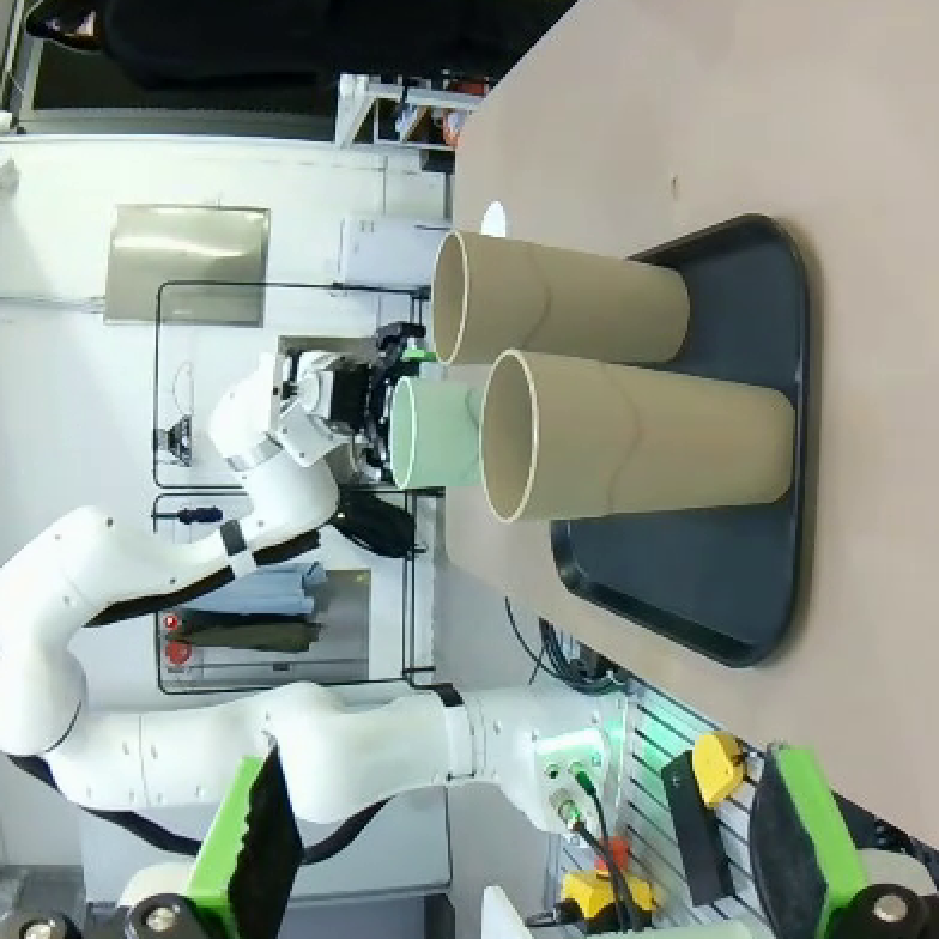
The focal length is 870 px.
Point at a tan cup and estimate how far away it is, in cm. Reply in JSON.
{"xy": [585, 439], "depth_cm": 39.8}
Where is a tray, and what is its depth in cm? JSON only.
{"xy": [707, 578], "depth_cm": 54.5}
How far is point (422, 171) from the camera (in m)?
4.116
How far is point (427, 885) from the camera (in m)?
4.506
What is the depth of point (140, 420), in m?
3.849
